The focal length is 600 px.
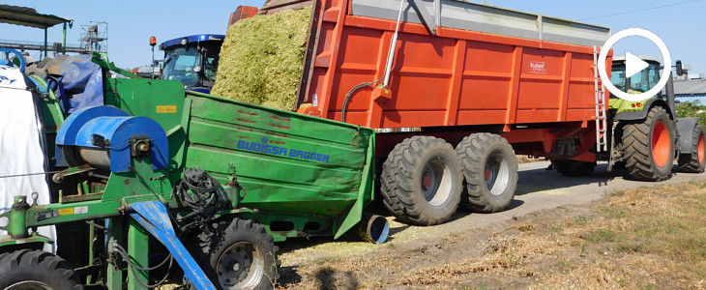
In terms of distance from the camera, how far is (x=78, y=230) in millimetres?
4398

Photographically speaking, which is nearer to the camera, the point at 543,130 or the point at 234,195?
the point at 234,195

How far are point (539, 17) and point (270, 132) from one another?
5.60 metres

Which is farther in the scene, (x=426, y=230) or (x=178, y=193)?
(x=426, y=230)

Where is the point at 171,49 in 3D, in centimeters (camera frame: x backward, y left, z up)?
(-934, 283, 149)

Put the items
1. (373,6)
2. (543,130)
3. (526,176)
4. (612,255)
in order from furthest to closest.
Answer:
(526,176) > (543,130) > (373,6) > (612,255)

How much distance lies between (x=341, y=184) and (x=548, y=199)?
481cm

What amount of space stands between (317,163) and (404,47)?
2.23 meters

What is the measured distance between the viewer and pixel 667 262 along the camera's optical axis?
531 centimetres

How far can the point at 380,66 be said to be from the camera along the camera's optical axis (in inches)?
274

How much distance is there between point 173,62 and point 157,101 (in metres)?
4.68

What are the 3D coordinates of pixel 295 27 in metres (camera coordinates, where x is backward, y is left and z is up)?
(-6.58, 0.63, 1.29)

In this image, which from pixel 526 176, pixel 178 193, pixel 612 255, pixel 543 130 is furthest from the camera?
pixel 526 176

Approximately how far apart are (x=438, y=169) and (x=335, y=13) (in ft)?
7.73

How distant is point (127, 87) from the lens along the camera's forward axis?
4641 mm

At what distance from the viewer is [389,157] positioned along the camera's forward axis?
22.8 ft

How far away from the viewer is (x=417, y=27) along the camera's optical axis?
7.32m

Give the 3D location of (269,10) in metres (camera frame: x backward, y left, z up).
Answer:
(-7.49, 1.05, 1.69)

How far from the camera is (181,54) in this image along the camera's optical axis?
29.6ft

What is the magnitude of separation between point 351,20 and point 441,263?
2842mm

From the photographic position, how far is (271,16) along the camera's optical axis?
23.1 feet

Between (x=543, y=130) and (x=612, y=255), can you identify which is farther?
(x=543, y=130)

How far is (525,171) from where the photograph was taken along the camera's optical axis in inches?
559
